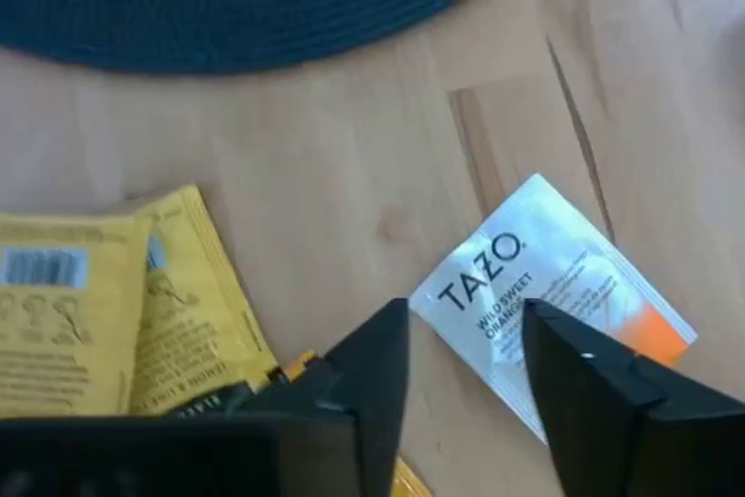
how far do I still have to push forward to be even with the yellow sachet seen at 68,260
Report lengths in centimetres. 3.5 centimetres
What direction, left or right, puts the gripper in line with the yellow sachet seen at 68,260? left
